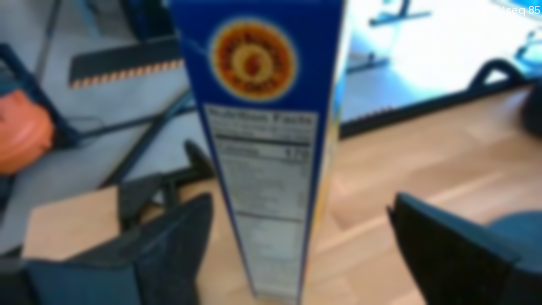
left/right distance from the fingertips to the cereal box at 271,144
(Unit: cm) Best guess: 1.1cm to the left.
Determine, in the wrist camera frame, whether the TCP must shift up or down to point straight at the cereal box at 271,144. Up, in the camera frame.
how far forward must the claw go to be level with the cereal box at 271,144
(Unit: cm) About 1.2cm, forward only.
